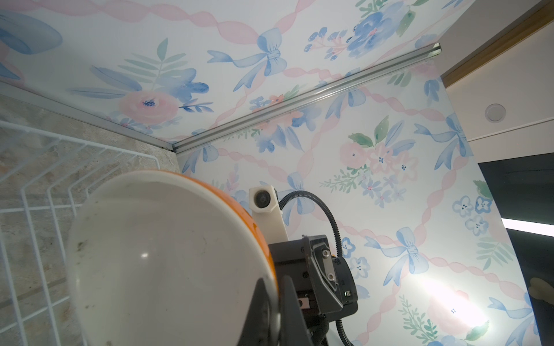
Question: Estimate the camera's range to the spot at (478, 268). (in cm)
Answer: About 61 centimeters from the camera.

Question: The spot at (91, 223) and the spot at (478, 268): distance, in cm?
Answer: About 94 centimeters, straight-line.

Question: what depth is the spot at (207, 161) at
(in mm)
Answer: The depth is 717 millimeters.

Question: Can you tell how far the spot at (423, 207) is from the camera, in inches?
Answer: Roughly 25 inches.

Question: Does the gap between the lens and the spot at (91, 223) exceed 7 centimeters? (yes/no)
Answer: yes

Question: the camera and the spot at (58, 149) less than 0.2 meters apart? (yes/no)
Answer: no

